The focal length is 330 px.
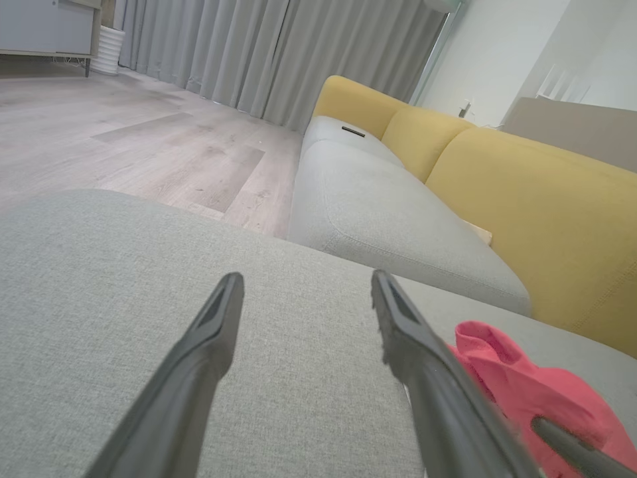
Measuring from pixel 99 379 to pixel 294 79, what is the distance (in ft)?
12.273

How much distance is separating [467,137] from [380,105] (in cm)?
141.9

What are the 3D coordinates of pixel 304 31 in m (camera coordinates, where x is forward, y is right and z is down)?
(3.300, -0.138, -2.080)

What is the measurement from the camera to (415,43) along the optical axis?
3.379m

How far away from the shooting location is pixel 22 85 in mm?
1712

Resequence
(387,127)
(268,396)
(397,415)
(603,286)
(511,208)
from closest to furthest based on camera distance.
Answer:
(268,396) → (397,415) → (603,286) → (511,208) → (387,127)

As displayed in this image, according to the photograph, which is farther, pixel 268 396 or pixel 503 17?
pixel 503 17

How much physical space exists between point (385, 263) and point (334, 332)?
0.397 meters

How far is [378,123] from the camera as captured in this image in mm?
2808

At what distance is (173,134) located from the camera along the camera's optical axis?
195.3 centimetres

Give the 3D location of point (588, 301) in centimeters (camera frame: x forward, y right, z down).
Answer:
(71.5, 59.7, 13.7)

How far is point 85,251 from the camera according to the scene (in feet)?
0.959

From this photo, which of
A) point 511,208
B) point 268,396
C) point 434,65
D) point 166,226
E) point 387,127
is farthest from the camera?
point 434,65

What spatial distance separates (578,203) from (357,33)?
3.201 m

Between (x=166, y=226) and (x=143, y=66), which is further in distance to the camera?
(x=143, y=66)

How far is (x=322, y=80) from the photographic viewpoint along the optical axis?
137.62 inches

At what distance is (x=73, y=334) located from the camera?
0.212 meters

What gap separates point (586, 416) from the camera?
7.31 inches

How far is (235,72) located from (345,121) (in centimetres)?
145.7

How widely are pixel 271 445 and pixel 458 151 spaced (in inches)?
62.06

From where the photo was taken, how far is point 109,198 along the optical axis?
0.412 metres

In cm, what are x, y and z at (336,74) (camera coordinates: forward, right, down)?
(347.2, 18.9, -173.1)

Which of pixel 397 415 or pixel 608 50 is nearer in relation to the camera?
pixel 397 415
